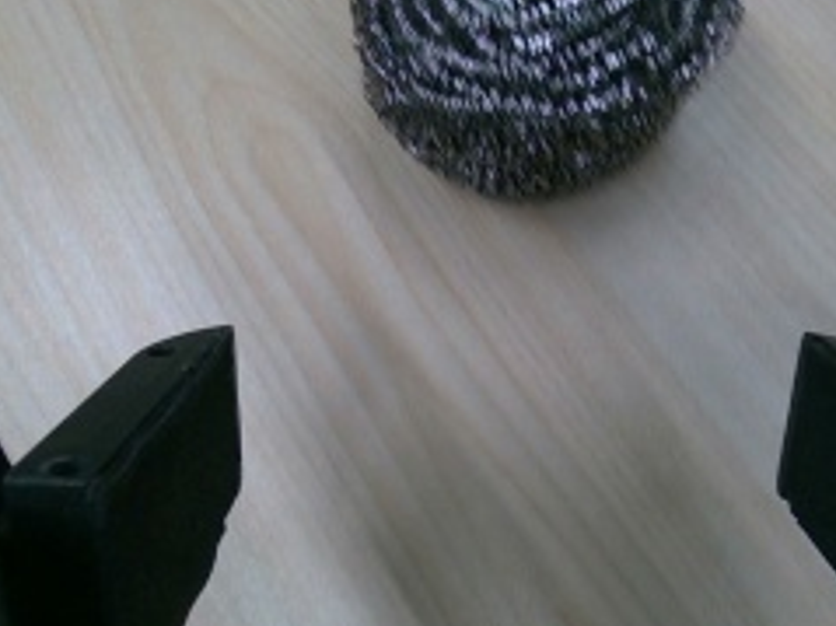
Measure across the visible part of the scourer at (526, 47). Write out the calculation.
True span ≈ 5.4 cm
Endpoints: (358, 47), (725, 47)
Span in the image = 725 - 358 = 367 px
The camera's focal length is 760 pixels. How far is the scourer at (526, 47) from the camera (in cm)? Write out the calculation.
Depth = focal length · true span / span in the image = 760 · 5.4 / 367 = 11.2 cm
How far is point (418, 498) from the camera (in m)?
0.132
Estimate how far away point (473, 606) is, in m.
0.128
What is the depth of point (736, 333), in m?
0.132
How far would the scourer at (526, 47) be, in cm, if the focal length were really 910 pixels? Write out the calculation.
Depth = focal length · true span / span in the image = 910 · 5.4 / 367 = 13.4 cm
